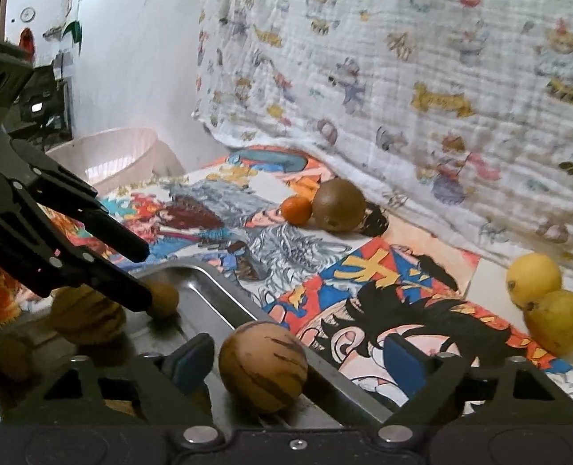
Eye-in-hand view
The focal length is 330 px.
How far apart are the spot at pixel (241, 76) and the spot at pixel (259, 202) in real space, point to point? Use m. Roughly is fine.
Best guess: 0.30 m.
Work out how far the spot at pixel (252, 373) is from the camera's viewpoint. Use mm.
Looks like 152 mm.
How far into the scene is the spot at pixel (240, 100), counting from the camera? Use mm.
I'd estimate 571 mm.
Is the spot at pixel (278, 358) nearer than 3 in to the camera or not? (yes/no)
No.
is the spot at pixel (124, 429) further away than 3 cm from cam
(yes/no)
Yes.
